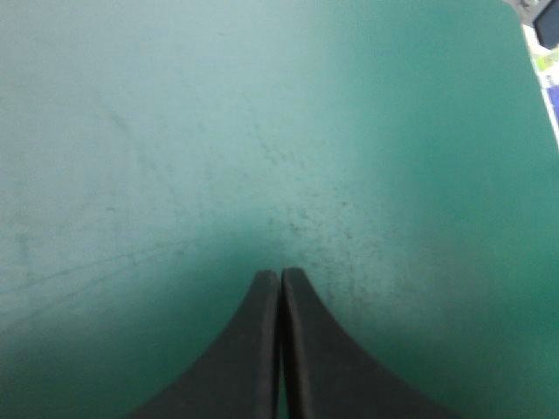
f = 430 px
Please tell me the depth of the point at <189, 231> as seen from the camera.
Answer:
10.3 inches
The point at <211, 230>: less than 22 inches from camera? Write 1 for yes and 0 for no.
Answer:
1
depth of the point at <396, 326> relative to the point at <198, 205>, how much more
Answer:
3.5 inches
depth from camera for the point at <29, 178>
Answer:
8.4 inches
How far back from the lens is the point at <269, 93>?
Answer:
13.2 inches
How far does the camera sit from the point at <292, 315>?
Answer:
3.6 inches
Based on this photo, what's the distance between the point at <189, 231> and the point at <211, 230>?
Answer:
0.6 inches
